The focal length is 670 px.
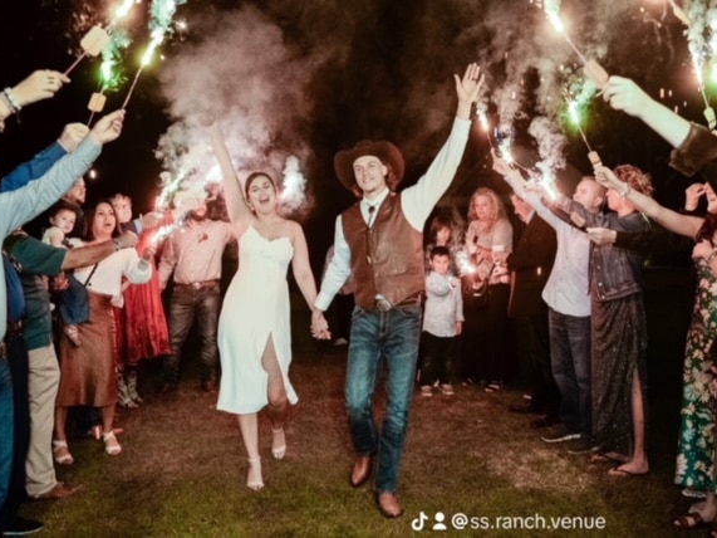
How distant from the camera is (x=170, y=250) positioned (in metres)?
8.89

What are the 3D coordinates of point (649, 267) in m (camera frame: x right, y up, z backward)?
(14.61, 0.09, -33.73)

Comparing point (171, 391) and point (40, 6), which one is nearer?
point (171, 391)

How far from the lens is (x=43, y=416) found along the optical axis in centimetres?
516

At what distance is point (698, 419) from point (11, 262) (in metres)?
5.01

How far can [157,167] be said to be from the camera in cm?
1782

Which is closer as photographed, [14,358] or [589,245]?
[14,358]

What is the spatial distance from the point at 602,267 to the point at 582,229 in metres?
0.44

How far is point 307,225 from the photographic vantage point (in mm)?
23609

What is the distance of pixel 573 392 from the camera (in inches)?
266

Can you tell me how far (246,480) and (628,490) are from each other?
3123mm

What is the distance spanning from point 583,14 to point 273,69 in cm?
578

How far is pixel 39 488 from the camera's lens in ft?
17.1

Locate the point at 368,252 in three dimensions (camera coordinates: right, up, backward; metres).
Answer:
(0.08, 0.13, -5.10)

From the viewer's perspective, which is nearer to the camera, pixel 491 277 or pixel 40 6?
pixel 491 277

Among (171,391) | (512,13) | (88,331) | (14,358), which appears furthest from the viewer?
(512,13)

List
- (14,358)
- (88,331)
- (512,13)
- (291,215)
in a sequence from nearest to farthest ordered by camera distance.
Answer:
(14,358), (88,331), (512,13), (291,215)

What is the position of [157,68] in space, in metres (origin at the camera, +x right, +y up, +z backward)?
(-3.90, 3.89, -12.87)

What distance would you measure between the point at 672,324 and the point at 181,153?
37.0 feet

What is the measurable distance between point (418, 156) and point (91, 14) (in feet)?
29.0

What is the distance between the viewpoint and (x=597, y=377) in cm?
598

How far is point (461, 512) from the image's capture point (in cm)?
501

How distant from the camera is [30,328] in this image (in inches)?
199
